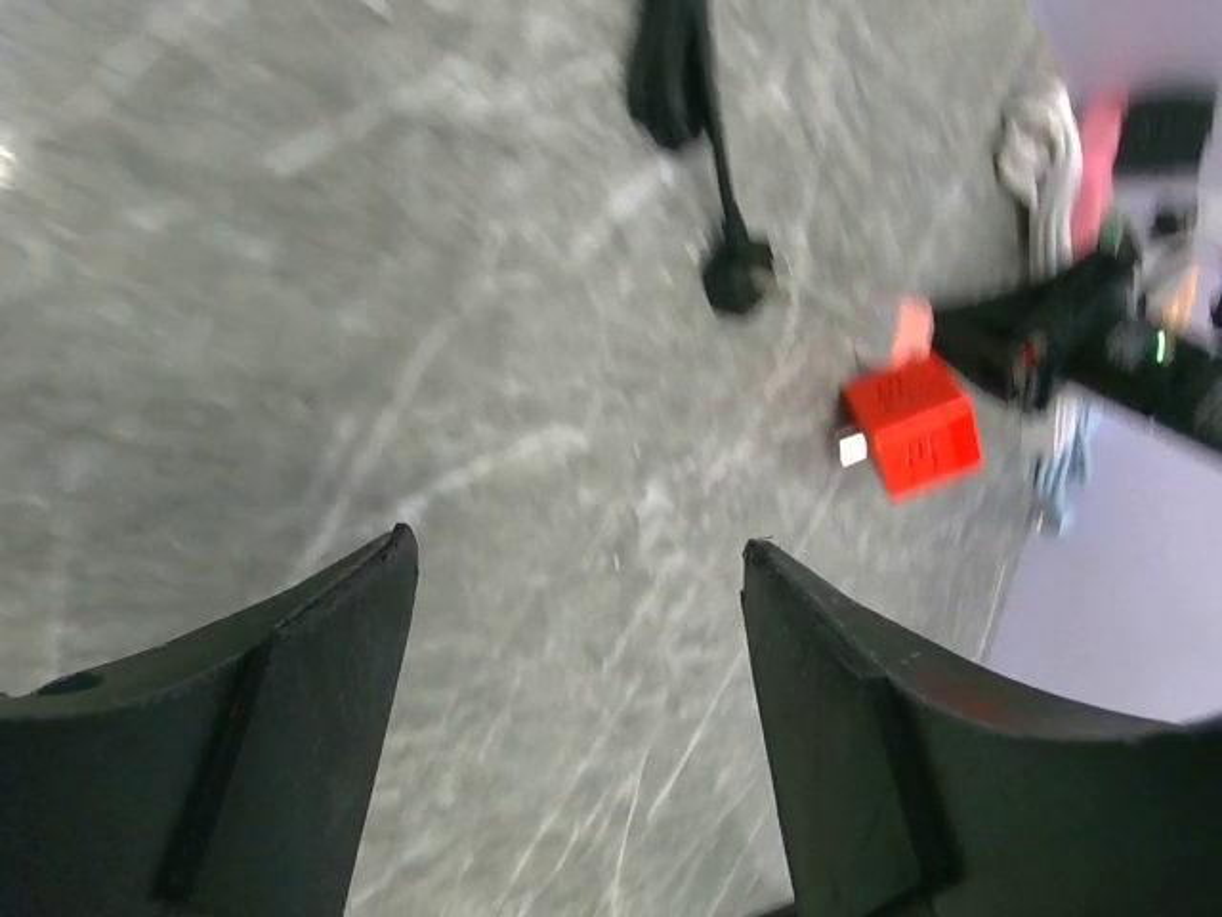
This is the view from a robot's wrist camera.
Would the red cube adapter take up more room on the table than the plug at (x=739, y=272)?

Yes.

If an opening were sized for the red cube adapter but the plug needed to pass through, would it be too wide or too narrow?

Too wide.

If objects were handed over in order from the top of the image to the bottom, which of the plug or the red cube adapter would be handed over first?

The plug.

Which vertical edge of the picture, right or left, is nearest to the red cube adapter?

Right.

For the red cube adapter to come late in a sideways sweep across the picture, which side should the sweep start on, right or left?

Left.

Moving your eyes downward from the top of the picture, which do you hit first: the plug or the red cube adapter?

The plug.

